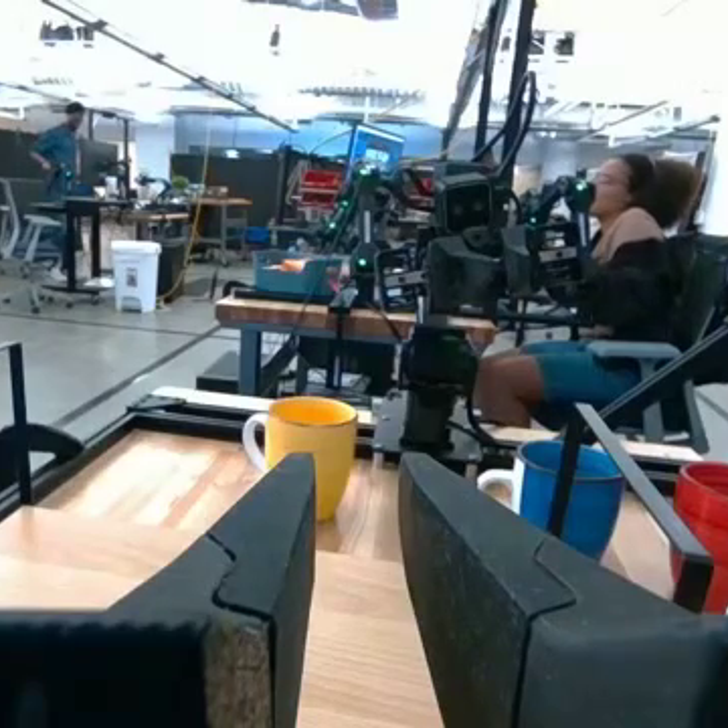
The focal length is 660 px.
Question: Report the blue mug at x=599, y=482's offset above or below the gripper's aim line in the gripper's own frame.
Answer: down by 195 millimeters

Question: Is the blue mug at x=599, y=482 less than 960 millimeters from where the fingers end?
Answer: yes

